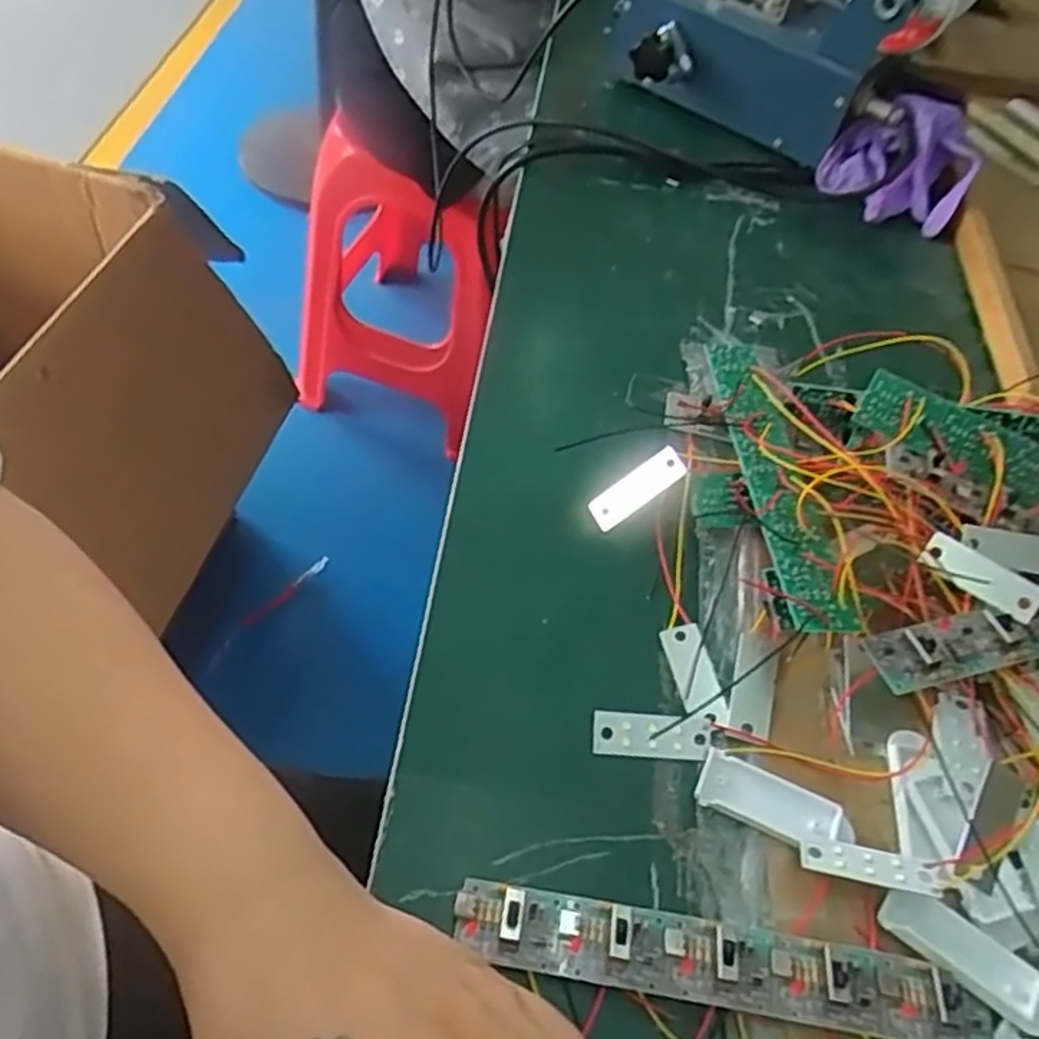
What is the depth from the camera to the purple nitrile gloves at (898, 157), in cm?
51.8
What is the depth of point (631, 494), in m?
0.376
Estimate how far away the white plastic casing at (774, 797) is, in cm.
30.8
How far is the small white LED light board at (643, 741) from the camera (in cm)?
32.4
